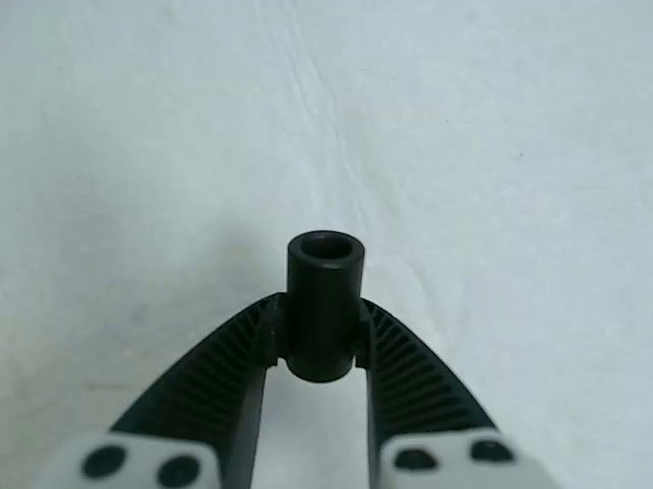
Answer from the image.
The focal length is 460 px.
Prompt: Teleop here, how wide is the sleeve @ (323, 291) so I can set the jaws?
Response: 0.020 meters

Prompt: What's the biggest dimension of the sleeve @ (323, 291)?
a. 0.265 meters b. 0.042 meters c. 0.144 meters d. 0.078 meters
Response: b. 0.042 meters

